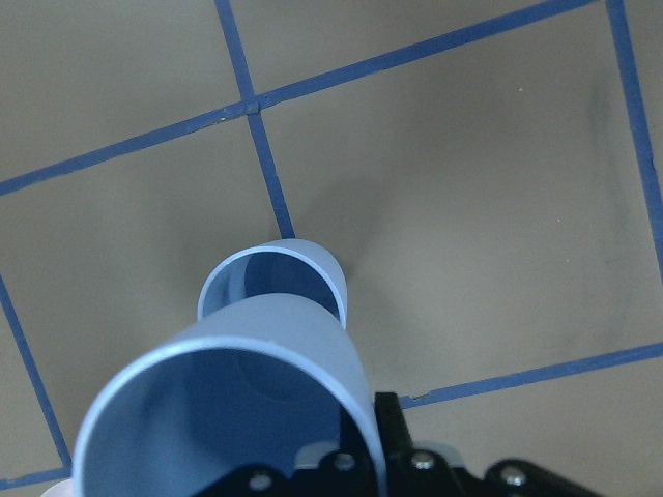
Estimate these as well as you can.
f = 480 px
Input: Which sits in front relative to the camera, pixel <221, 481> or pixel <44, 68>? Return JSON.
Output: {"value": "pixel <221, 481>"}
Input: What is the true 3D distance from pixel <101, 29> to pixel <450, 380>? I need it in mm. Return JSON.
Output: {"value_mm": 355}
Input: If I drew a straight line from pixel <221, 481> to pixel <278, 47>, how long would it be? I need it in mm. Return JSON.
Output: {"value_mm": 289}
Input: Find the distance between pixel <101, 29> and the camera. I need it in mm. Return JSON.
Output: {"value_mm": 338}
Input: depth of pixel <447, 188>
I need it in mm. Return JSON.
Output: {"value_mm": 327}
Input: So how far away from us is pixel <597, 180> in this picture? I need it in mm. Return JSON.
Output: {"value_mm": 314}
